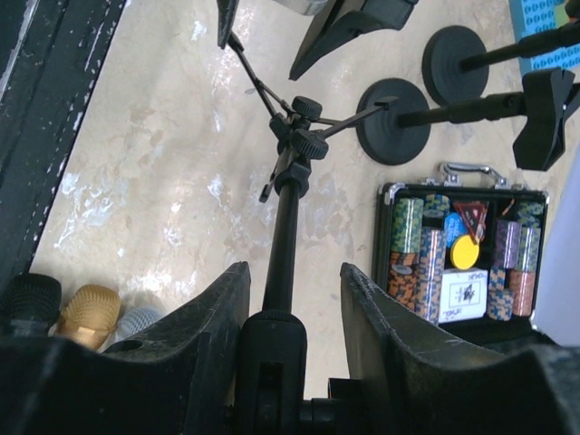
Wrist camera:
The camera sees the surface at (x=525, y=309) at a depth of 0.586 m.
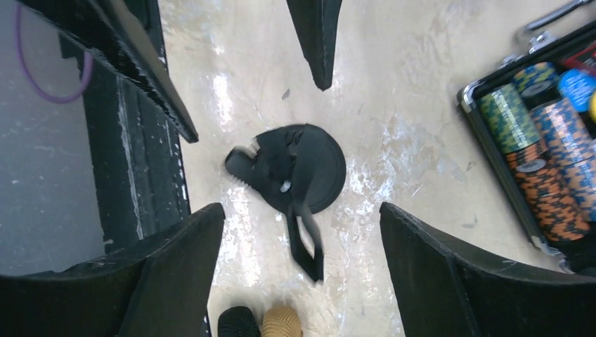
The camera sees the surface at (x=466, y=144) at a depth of 0.364 m.
